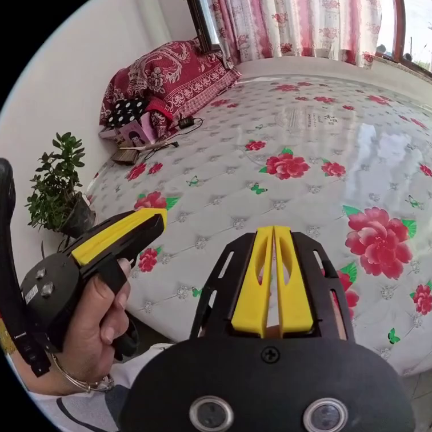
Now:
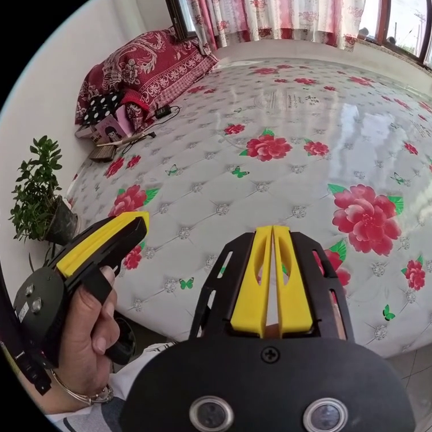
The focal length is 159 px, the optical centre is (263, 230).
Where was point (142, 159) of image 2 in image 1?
[164, 167]
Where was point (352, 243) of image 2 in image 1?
[363, 265]
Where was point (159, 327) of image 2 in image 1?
[166, 330]
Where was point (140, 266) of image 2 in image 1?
[154, 269]
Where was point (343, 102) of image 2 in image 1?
[361, 122]
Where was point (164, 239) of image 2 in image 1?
[180, 247]
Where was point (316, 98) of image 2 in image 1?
[335, 118]
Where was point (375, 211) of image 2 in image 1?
[388, 234]
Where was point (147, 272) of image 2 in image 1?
[160, 276]
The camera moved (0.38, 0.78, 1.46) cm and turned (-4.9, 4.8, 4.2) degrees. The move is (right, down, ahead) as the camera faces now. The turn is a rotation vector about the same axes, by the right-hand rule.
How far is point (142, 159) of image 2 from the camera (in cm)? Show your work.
Same point in image 1: (164, 167)
Lens distortion: too large to triangulate
Estimated depth ≈ 58.6 cm
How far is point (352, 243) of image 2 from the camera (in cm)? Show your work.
Same point in image 1: (363, 265)
Lens distortion: too large to triangulate
Estimated depth ≈ 36.7 cm
